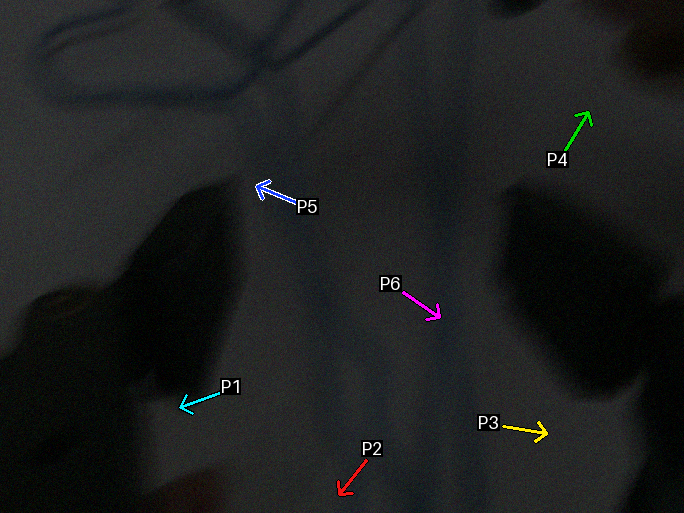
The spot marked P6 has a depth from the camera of 8.2 inches.
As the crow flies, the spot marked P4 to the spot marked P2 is 9.8 inches.
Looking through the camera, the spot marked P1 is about 7.0 inches away.
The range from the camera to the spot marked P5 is 8.7 inches.
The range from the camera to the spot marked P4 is 10.7 inches.
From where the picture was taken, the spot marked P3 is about 7.7 inches away.
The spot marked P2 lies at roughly 6.9 inches from the camera.
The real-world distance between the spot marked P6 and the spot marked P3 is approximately 2.6 inches.
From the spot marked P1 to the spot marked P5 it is 4.1 inches.
